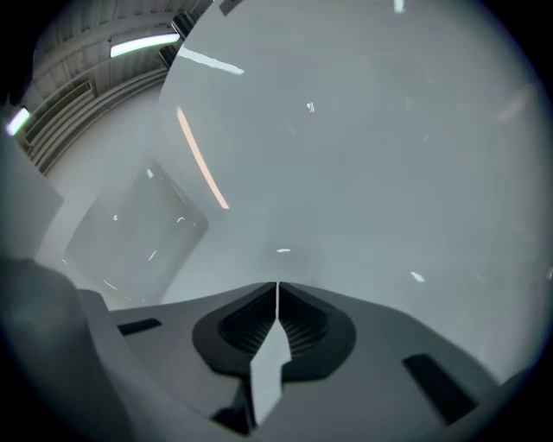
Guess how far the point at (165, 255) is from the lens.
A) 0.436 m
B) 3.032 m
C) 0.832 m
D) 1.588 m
A
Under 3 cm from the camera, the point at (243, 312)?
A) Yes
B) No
B
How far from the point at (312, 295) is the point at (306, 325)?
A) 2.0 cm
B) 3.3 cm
A
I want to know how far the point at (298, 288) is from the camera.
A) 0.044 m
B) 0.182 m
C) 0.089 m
C
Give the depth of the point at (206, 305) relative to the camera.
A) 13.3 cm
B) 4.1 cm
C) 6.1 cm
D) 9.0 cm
C
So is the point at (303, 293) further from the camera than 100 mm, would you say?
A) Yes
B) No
B
